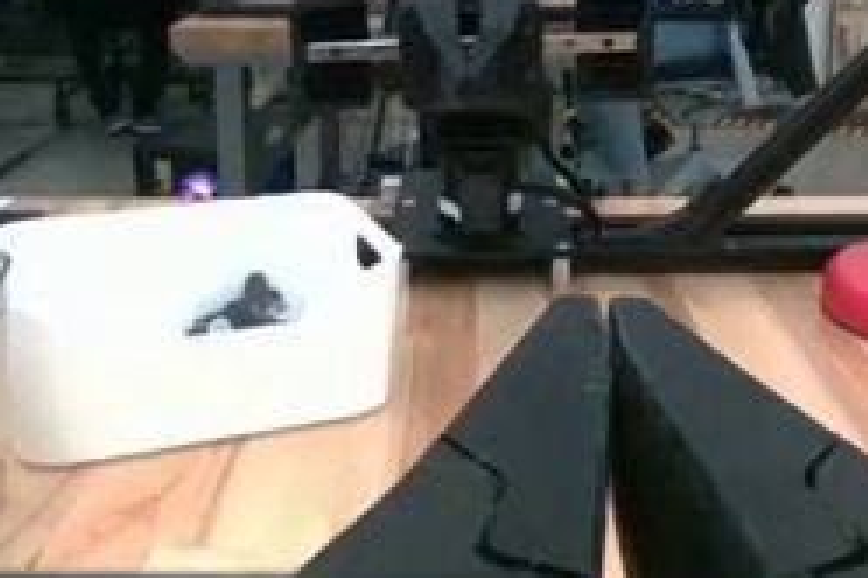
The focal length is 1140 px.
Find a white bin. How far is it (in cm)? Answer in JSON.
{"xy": [127, 387], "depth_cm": 51.3}
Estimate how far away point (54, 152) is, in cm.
425.9
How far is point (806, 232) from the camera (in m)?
0.818
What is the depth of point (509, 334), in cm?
66.9
